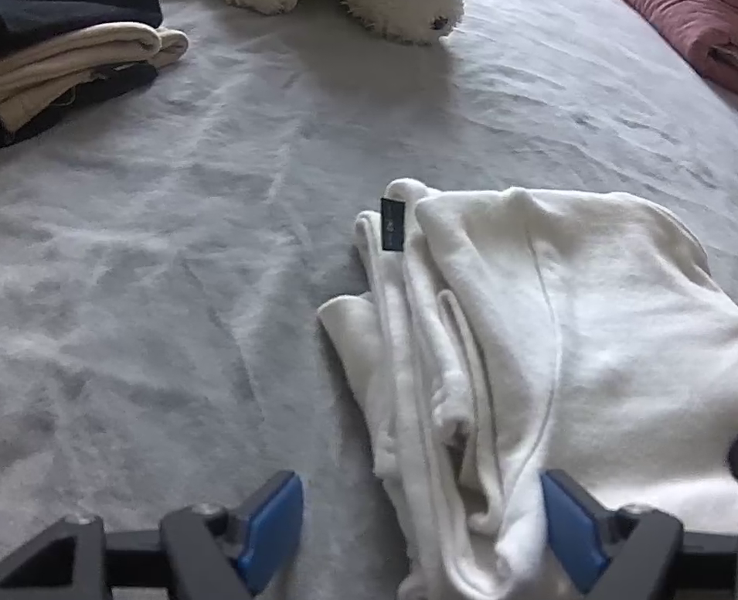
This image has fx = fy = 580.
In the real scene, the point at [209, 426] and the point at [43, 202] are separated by one hundred twenty-six millimetres, point to point.
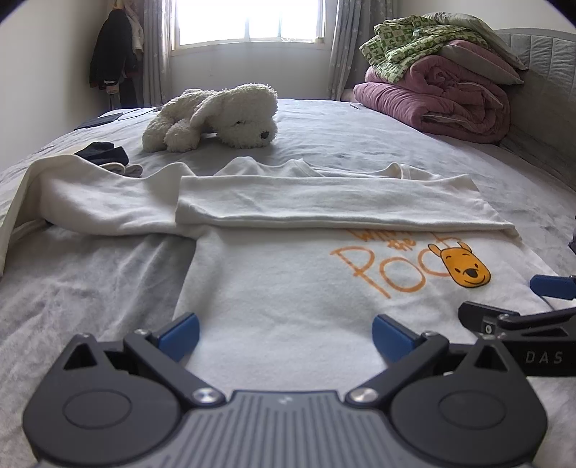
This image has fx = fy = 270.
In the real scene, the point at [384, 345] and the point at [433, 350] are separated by forty-five millimetres, point to point.
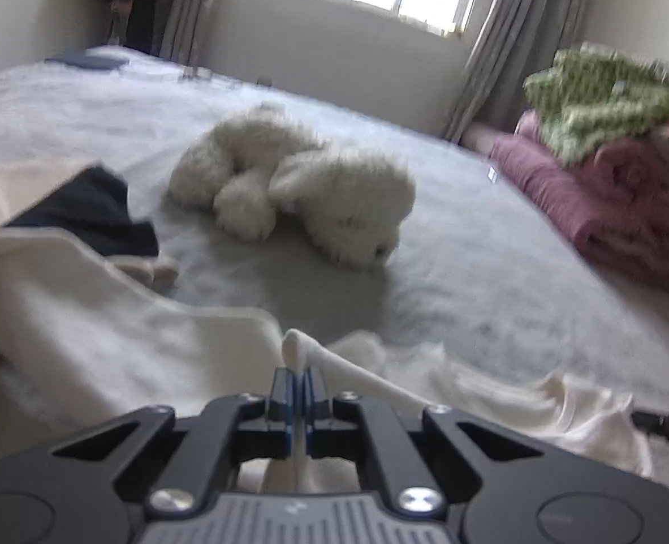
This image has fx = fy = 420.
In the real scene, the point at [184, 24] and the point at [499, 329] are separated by two thousand two hundred seventy-four millimetres, point to point.
